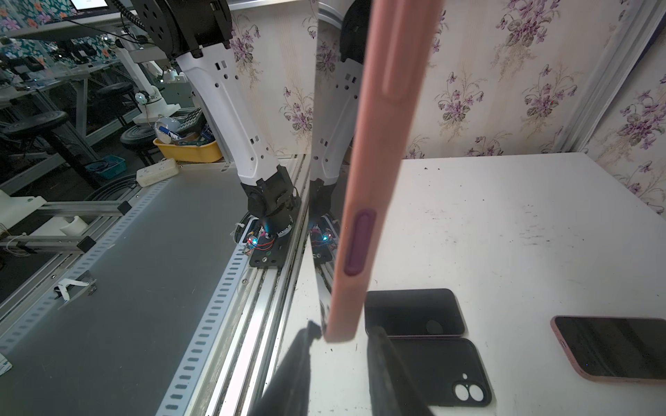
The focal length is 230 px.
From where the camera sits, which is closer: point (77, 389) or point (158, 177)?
point (77, 389)

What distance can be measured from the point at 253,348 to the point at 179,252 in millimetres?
294

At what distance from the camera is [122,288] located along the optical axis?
0.467 metres

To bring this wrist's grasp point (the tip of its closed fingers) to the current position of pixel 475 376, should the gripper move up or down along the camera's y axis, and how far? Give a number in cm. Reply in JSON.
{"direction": "down", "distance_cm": 16.2}

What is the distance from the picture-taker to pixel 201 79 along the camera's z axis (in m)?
0.323

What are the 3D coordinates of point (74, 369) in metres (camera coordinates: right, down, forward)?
(-0.415, 0.242, 0.369)

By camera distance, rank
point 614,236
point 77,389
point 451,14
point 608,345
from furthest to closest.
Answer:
point 451,14, point 614,236, point 77,389, point 608,345

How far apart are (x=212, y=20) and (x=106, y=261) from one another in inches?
21.21

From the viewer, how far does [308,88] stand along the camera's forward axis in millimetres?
652

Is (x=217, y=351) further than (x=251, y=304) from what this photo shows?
No

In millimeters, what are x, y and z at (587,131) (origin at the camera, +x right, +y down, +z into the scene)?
(662, -186, 619)

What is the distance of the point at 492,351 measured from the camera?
33.1 centimetres

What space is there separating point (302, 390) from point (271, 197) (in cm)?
38.8

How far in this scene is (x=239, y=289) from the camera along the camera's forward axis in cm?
43.8

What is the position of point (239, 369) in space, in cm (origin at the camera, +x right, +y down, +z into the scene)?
(-14.6, 22.7, 34.7)

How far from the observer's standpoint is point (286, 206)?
20.42 inches

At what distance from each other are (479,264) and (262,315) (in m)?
0.396

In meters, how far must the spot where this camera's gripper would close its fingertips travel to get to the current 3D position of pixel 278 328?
0.336

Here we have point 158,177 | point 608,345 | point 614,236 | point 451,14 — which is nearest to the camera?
point 608,345

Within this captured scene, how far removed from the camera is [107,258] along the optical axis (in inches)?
20.81

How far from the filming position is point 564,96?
607mm

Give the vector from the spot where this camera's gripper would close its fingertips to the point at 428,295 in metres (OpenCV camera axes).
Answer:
(0.151, 0.088, 0.293)

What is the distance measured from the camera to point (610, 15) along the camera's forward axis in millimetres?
499

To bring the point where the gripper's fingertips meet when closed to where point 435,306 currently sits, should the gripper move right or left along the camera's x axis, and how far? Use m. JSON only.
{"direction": "right", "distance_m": 0.157}

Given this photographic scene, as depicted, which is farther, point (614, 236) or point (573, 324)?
point (614, 236)

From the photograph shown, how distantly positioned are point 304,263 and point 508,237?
406 millimetres

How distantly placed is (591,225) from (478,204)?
0.199 m
